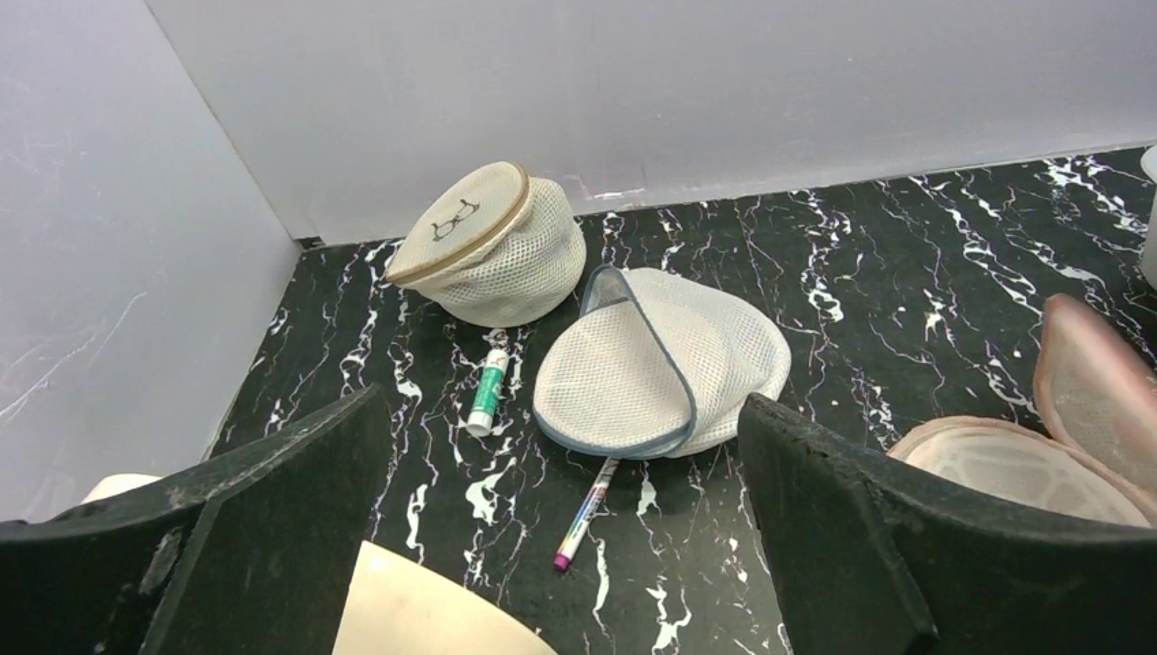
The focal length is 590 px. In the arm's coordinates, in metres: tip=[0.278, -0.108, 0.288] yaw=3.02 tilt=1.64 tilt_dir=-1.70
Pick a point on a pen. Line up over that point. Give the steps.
Pen: pixel (587, 515)
Where the gripper would land: below the image
Gap right in the image ≈ -0.024 m
Gap up in the image ≈ 0.109 m
Image right, in the arm's axes = (cos(yaw), sin(yaw)) = (cos(3.02), sin(3.02)) = (-0.993, 0.121)
Image up, in the arm's axes = (-sin(yaw), cos(yaw)) = (-0.121, -0.993)
Move = gap right × image right + gap up × image up = -0.024 × (-0.993, 0.121) + 0.109 × (-0.121, -0.993) = (0.011, -0.111) m
Goal = tip + move = (0.278, -0.108) + (0.011, -0.111) = (0.289, -0.219) m
Length of the move = √(0.011² + (-0.111)²) = 0.112 m
Lined up to begin with (within 0.02 m)? 0.112 ≥ 0.02, so no
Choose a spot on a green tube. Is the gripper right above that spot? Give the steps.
Green tube: pixel (485, 392)
Where the gripper would land: below the image
Gap right in the image ≈ -0.107 m
Gap up in the image ≈ 0.219 m
Image right, in the arm's axes = (cos(yaw), sin(yaw)) = (cos(3.02), sin(3.02)) = (-0.993, 0.121)
Image up, in the arm's axes = (-sin(yaw), cos(yaw)) = (-0.121, -0.993)
Move = gap right × image right + gap up × image up = -0.107 × (-0.993, 0.121) + 0.219 × (-0.121, -0.993) = (0.080, -0.230) m
Goal = tip + move = (0.278, -0.108) + (0.080, -0.230) = (0.358, -0.338) m
Length of the move = √(0.080² + (-0.230)²) = 0.244 m
Lined up (within 0.02 m)? 0.244 ≥ 0.02, so no
